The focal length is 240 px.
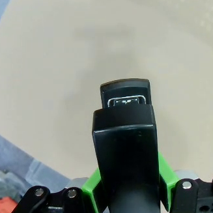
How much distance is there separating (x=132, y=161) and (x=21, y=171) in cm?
153.9

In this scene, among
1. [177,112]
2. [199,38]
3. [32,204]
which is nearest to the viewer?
[32,204]

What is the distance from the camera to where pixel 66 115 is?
38.8 cm

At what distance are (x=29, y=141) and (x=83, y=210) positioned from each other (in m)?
0.338

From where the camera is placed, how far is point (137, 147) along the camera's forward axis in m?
0.113

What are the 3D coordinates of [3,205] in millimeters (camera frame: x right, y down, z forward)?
(-653, 631, 1313)

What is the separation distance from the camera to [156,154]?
0.115m

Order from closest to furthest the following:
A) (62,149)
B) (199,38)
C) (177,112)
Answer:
1. (199,38)
2. (177,112)
3. (62,149)

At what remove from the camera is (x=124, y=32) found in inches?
13.57

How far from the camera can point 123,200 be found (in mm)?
125

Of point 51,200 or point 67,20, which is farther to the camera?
point 67,20

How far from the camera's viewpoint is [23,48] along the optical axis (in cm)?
36.7

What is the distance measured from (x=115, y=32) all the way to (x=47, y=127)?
19.4 cm

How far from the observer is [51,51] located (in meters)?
0.363

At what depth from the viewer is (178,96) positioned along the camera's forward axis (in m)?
0.361

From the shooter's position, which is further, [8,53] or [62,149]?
[62,149]

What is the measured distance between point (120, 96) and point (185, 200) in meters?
0.075

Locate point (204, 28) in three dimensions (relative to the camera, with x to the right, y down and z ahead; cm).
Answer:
(15.1, -11.9, 32.9)

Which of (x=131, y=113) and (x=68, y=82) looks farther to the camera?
(x=68, y=82)

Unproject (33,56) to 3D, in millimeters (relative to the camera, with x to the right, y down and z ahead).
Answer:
(-120, -81, 369)

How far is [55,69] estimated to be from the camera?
370 millimetres

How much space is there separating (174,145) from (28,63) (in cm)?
27.8

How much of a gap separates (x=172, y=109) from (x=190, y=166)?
11.1 cm
